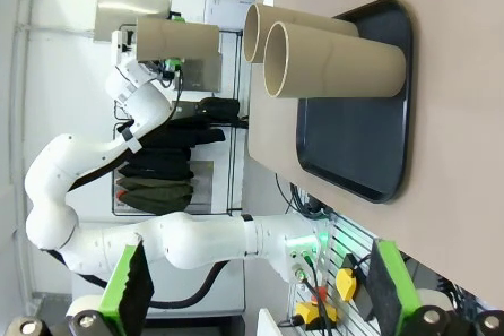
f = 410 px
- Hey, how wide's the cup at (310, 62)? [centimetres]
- Approx. 7.0 centimetres
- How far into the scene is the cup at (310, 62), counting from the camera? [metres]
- Approx. 0.420 metres
